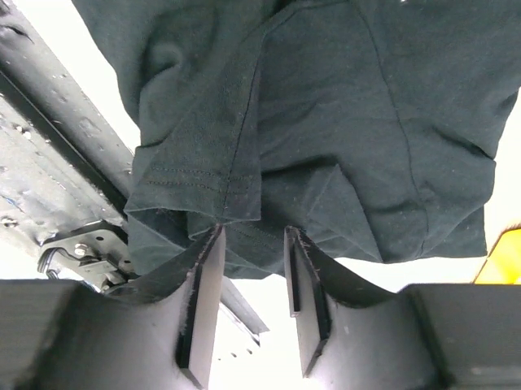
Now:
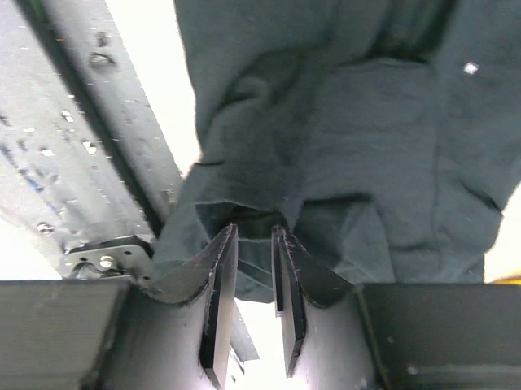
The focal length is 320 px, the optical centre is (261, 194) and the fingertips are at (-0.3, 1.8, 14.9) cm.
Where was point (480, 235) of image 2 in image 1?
[471, 186]
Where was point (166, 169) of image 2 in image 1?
[119, 147]
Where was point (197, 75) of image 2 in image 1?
[106, 49]
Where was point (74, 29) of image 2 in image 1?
out of view
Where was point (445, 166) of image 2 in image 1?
[409, 115]
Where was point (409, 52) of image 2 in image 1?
out of view
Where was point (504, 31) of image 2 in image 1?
out of view
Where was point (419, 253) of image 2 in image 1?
[402, 214]
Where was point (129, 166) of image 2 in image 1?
[79, 148]
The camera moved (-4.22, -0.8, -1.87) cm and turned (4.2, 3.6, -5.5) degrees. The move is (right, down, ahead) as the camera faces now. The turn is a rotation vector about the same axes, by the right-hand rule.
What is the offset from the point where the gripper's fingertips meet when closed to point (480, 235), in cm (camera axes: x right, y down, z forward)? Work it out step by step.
Match in image 1: (471, 186)
Lens distortion: small
Corrected for the turn = (471, 186) rotated by (-4.2, -3.6, 5.5) degrees = (443, 228)
Shift in x = 443 - 480 = -37 px
Pixels from centre = 443 - 261 = 182 px
Depth = (focal length * move right - pixels from centre * move ahead) / shift = (320 * (-4.22) - 182 * (-1.87)) / (-37) = (-1350.4 - (-340.34)) / (-37) = -1010.06 / (-37) = 27.3 cm
Right of the camera ~ 18.9 cm
Down from the camera ~ 3.6 cm
From the fingertips = (right, down, depth) - fingertips = (18.9, 3.6, 27.3) - (-0.3, 1.8, 14.9) = (19.2, 1.8, 12.4) cm
Is that point where the fingertips would close? no
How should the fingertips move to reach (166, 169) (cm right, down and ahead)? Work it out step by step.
Match in image 1: (119, 147)
Lens distortion: small
Corrected for the turn = (119, 147) rotated by (-4.2, -3.6, 5.5) degrees = (100, 155)
Shift in x = 100 - 166 = -66 px
Pixels from centre = 100 - 261 = -161 px
Depth = (focal length * move right - pixels from centre * move ahead) / shift = (320 * (-4.22) - (-161) * (-1.87)) / (-66) = (-1350.4 - 301.07) / (-66) = -1651.47 / (-66) = 25.0 cm
Right of the camera = (x - centre x) * depth / focal length = (166 - 261) * 25.0 / 320 = -7.4 cm
Down from the camera = (y - centre y) * depth / focal length = (169 - 194) * 25.0 / 320 = -2.0 cm
From the fingertips = (right, down, depth) - fingertips = (-7.4, -2.0, 25.0) - (-0.3, 1.8, 14.9) = (-7.1, -3.8, 10.1) cm
Is that point where the fingertips would close? no
